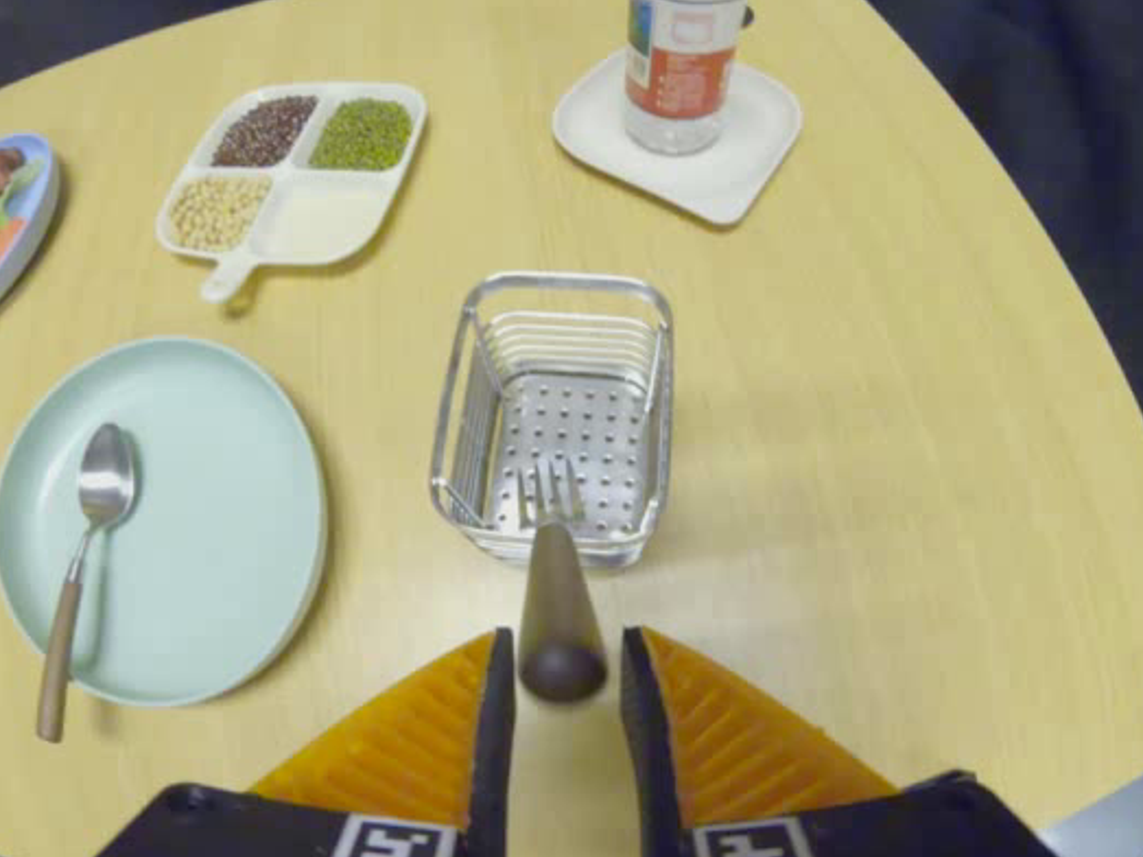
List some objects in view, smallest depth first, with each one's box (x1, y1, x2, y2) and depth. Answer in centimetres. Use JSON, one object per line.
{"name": "spoon with brown handle", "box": [37, 422, 135, 743], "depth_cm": 29.1}
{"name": "metal wire basket", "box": [431, 273, 673, 566], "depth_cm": 32.4}
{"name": "white divided dish", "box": [155, 83, 426, 304], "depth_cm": 38.5}
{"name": "white divided dish", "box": [553, 50, 802, 227], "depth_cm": 39.7}

